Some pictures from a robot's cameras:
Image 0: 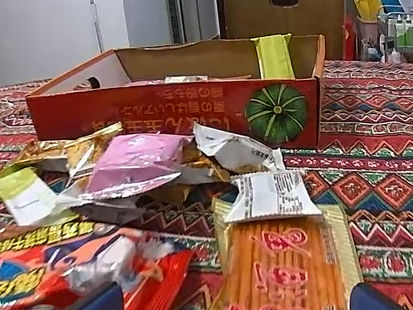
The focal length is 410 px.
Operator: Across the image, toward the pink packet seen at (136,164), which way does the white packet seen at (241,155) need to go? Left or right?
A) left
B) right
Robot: A
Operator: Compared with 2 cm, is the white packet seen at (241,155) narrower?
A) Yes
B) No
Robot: B
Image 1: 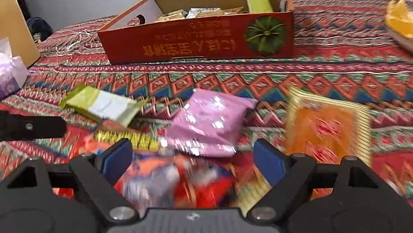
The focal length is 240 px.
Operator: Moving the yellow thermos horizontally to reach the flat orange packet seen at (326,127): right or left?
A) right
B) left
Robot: A
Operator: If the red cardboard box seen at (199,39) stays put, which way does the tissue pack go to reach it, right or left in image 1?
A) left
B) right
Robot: B
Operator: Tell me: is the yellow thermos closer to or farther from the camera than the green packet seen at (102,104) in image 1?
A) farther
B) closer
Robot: A
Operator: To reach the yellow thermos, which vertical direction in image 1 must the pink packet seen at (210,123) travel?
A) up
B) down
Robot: A
